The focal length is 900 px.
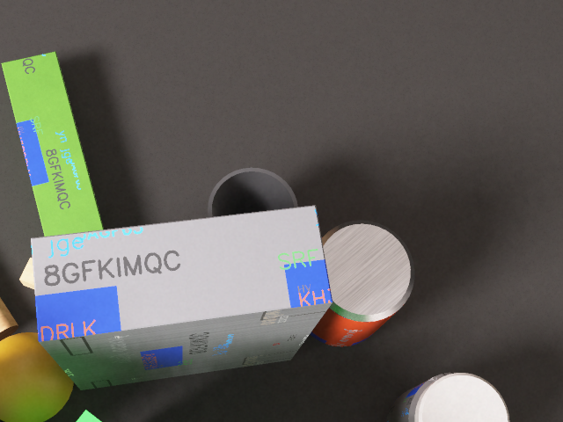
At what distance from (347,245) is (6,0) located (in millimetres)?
385

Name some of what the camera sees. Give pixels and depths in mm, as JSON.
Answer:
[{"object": "ball", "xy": [23, 381], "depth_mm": 625}, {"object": "box", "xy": [52, 145], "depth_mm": 708}, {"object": "can", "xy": [363, 280], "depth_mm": 627}]

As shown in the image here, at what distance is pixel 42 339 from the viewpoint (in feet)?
1.605

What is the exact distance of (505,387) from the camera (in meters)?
0.726

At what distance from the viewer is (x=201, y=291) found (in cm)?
50.6

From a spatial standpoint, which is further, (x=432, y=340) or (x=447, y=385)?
(x=432, y=340)

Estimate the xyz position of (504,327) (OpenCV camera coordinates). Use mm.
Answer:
(185, 97, 741)

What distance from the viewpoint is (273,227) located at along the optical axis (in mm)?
522

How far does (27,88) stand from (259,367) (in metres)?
0.289

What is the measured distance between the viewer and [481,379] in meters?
0.622

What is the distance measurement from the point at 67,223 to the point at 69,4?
0.217 meters

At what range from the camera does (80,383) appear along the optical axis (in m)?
0.658

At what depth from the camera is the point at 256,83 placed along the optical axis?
2.583 ft

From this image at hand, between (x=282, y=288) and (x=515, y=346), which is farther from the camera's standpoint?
(x=515, y=346)

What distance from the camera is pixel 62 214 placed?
69.2 cm

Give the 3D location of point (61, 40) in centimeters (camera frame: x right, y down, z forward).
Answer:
(-19.0, -14.7, 78.1)

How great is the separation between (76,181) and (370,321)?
25.5cm

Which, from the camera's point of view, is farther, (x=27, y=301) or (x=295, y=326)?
(x=27, y=301)
